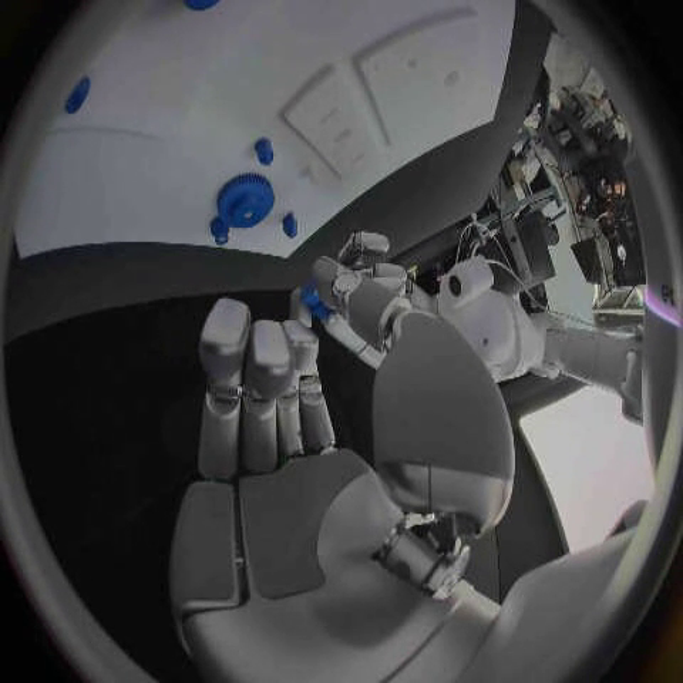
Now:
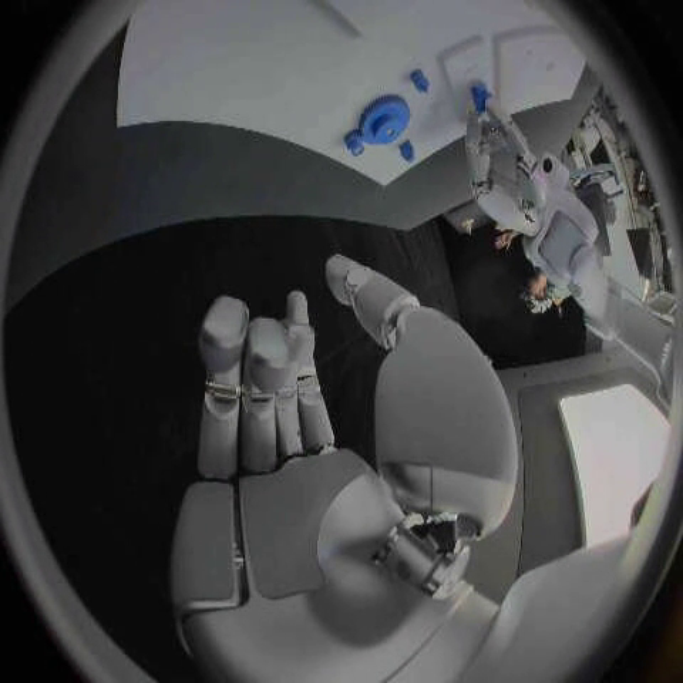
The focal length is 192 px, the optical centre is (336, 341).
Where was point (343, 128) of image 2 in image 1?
[208, 218]
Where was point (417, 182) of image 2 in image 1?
[328, 247]
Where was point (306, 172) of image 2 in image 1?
[189, 261]
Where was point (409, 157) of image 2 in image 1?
[290, 233]
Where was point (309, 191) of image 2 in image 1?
[202, 275]
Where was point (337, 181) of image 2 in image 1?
[229, 262]
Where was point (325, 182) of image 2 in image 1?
[215, 265]
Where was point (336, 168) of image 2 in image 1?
[220, 252]
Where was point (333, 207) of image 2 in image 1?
[238, 283]
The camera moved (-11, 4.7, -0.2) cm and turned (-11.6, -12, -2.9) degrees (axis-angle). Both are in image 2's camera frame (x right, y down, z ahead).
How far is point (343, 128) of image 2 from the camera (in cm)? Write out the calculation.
Same point in image 1: (208, 218)
Lens distortion: too large to triangulate
Depth ≈ 16.7 cm
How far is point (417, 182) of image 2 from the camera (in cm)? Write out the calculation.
Same point in image 1: (328, 247)
Lens distortion: too large to triangulate
Depth ≈ 35.1 cm
